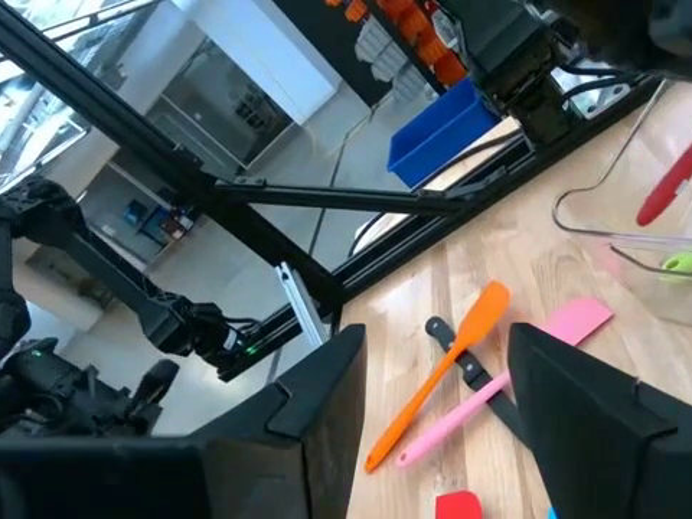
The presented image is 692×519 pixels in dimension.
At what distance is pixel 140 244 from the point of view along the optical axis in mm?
5522

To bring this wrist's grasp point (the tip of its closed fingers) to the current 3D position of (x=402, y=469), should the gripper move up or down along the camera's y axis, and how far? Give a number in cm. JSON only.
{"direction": "down", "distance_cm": 15.9}

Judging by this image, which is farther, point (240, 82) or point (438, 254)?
point (240, 82)

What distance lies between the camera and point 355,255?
0.684 metres

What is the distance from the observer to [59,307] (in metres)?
5.362

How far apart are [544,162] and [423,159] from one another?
166.8cm

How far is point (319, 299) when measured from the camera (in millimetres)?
657

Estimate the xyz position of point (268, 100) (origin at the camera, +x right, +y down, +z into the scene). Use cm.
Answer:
(-81.2, -171.5, 509.9)

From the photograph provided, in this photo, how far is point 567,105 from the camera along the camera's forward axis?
0.487m

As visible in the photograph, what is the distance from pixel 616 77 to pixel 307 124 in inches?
194.00

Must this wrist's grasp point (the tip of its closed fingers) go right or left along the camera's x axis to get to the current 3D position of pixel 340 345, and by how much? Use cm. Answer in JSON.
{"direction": "left", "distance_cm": 2.2}

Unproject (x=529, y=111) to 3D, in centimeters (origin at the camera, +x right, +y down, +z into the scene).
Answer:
(19.8, -15.9, 48.1)

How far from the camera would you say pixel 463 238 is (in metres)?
0.551

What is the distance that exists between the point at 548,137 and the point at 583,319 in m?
0.240

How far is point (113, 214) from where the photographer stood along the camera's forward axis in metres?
5.421

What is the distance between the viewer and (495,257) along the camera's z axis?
1.575ft

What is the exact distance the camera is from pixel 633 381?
0.070 m

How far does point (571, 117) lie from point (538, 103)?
1.77 inches

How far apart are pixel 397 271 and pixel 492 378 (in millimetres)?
264

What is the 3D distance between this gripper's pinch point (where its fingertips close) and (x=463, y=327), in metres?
0.322

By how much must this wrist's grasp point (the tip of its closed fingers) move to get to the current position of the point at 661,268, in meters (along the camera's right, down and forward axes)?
(0.155, -0.014, 0.135)

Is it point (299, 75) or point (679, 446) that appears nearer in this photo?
point (679, 446)

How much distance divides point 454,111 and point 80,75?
2036mm

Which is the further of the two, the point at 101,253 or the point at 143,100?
the point at 143,100

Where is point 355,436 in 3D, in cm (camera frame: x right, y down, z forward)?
(0.2, 3.4, 8.9)

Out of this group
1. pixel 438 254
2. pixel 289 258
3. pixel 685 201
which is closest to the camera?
pixel 685 201

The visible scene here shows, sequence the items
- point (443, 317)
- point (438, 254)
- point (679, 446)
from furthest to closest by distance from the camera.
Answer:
point (438, 254), point (443, 317), point (679, 446)
